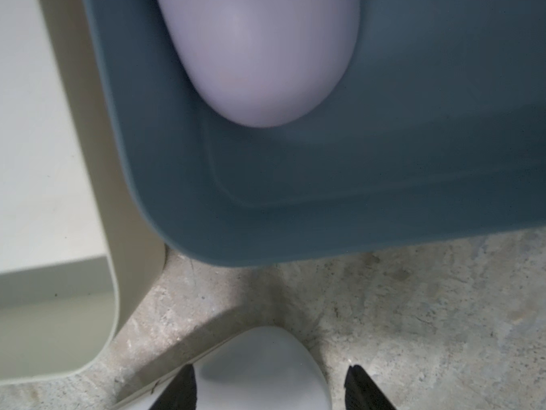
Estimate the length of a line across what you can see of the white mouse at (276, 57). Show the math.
True span ~ 5.4 cm
Opposite edges: (180, 57), (350, 57)
Apparent span = 350 - 180 = 170 px
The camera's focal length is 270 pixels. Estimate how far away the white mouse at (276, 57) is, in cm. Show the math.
Depth = focal length * true span / apparent span = 270 * 5.4 / 170 = 8.6 cm
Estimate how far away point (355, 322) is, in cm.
11.5
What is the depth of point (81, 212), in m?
0.118
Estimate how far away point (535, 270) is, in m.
0.104
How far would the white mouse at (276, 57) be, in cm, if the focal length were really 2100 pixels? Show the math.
Depth = focal length * true span / apparent span = 2100 * 5.4 / 170 = 66.7 cm
